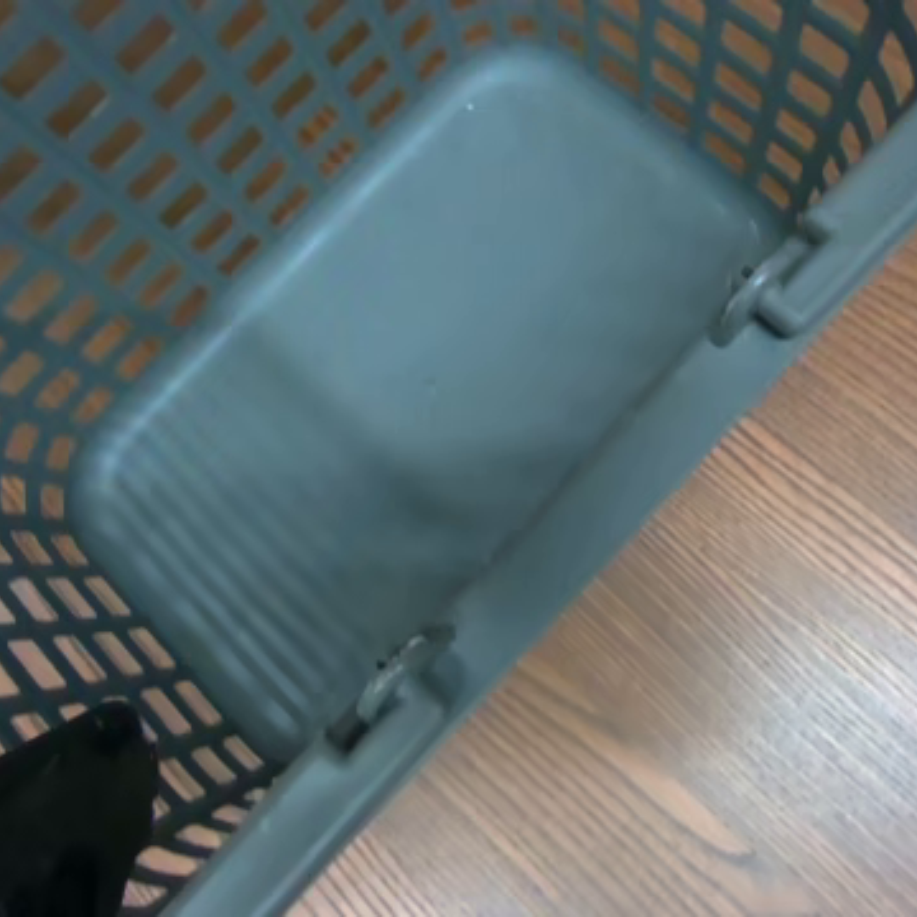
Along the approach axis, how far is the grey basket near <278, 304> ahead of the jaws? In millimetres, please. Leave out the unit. 370
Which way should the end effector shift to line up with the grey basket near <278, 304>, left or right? left
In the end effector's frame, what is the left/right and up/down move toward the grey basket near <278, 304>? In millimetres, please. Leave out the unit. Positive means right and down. [-155, 48]
